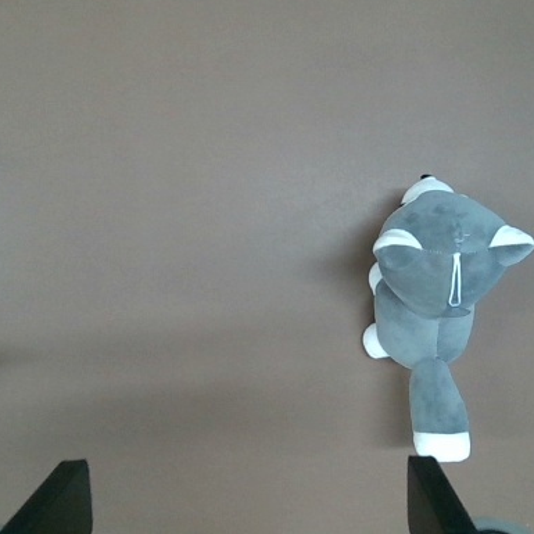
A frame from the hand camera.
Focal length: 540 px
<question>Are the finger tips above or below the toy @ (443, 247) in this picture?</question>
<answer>below</answer>
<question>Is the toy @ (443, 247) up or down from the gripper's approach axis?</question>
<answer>up</answer>
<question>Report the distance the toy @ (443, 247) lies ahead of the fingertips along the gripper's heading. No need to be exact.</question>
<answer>about 30 centimeters</answer>
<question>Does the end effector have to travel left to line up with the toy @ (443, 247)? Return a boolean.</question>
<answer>false</answer>
